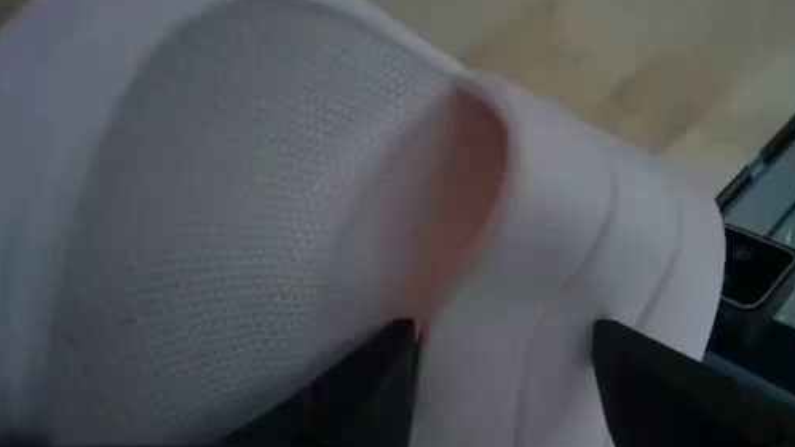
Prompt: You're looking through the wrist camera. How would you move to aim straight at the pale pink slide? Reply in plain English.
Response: The lateral and vertical move bringing the gripper in line with the pale pink slide is 46 mm left and 38 mm up.

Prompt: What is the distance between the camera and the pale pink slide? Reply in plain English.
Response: The range from the camera to the pale pink slide is 88 mm.

